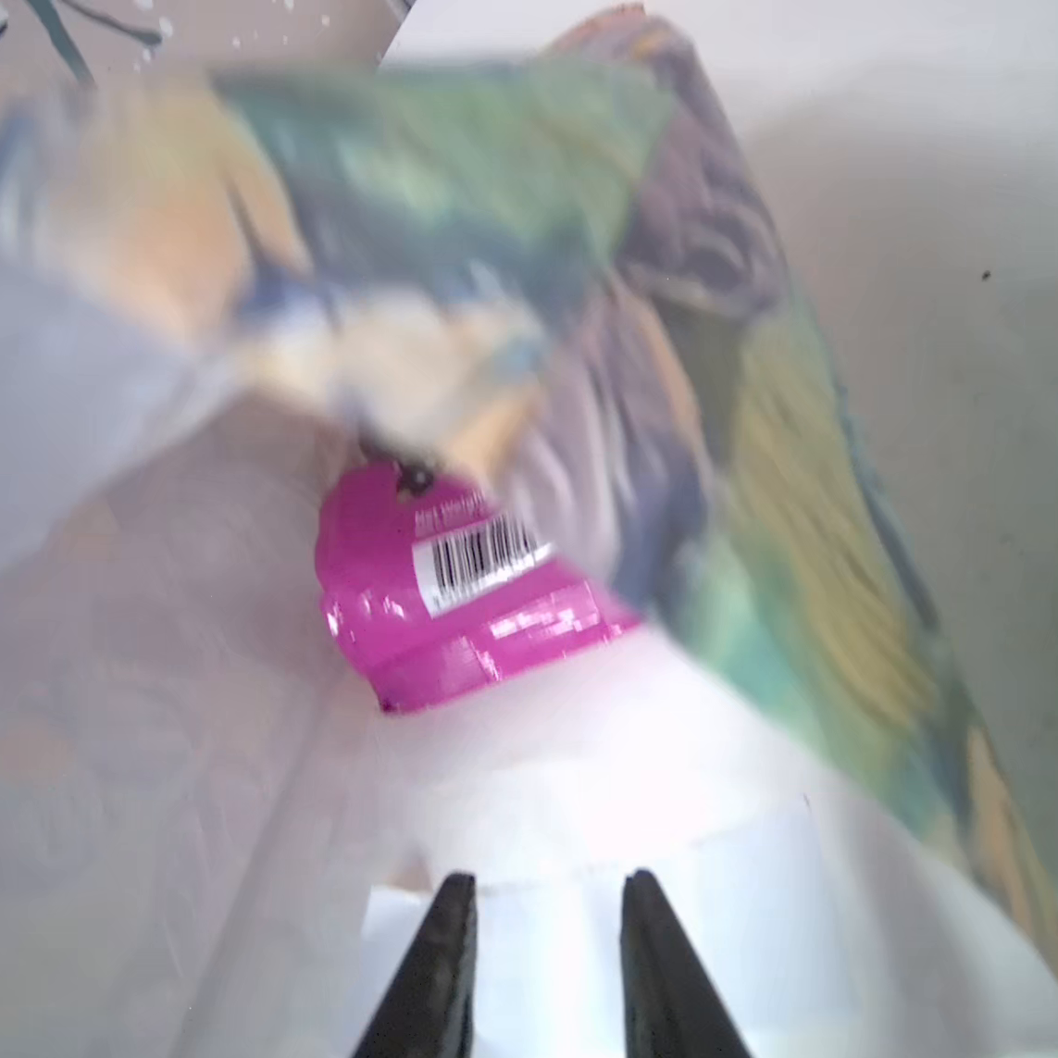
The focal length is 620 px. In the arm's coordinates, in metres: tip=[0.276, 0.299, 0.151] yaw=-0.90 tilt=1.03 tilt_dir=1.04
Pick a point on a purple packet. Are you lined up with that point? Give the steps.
Purple packet: at (455, 603)
Going straight down, the gripper lands at: (767, 897)
Offset right in the image ≈ -0.080 m
Offset up in the image ≈ 0.085 m
Image right, in the arm's axes = (cos(yaw), sin(yaw)) = (cos(-0.90), sin(-0.90)) = (0.622, -0.783)
Image up, in the arm's axes = (-sin(yaw), cos(yaw)) = (0.783, 0.622)
Move = offset right · image right + offset up · image up = -0.080 · (0.622, -0.783) + 0.085 · (0.783, 0.622) = (0.017, 0.116) m
New position = tip + move = (0.276, 0.299) + (0.017, 0.116) = (0.293, 0.415) m
Length of the move = √(0.017² + 0.116²) = 0.117 m
Lined up (within 0.02 m)? 0.117 ≥ 0.02, so no
